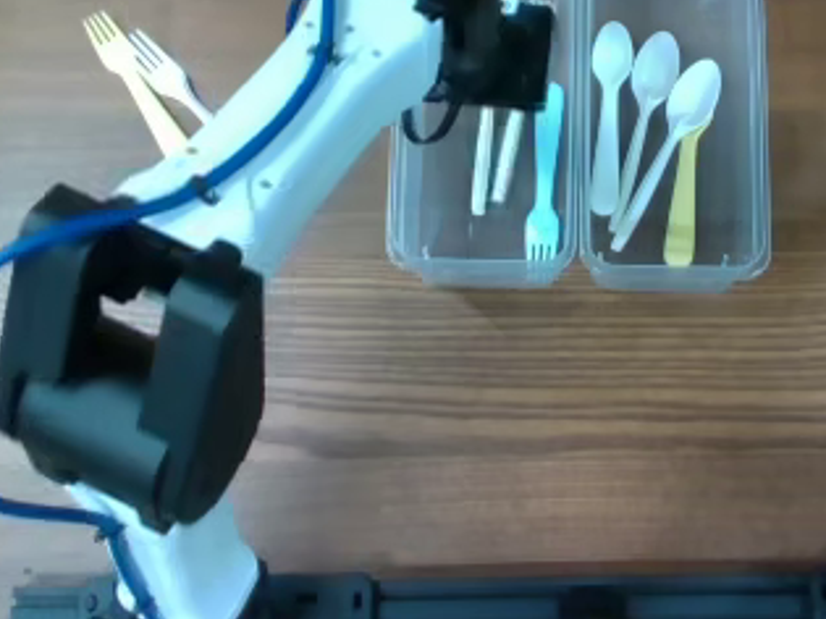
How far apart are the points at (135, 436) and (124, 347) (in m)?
0.045
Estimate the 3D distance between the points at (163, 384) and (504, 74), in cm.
36.3
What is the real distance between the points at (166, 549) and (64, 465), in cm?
8.8
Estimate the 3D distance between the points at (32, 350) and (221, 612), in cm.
26.2
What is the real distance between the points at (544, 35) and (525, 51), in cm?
1.5
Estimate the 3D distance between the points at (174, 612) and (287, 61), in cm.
30.7
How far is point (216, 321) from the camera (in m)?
0.435
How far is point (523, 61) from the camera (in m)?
0.760
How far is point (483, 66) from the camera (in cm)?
71.6
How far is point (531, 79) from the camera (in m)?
0.758
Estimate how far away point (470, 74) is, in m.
0.715
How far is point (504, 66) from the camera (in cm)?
75.2
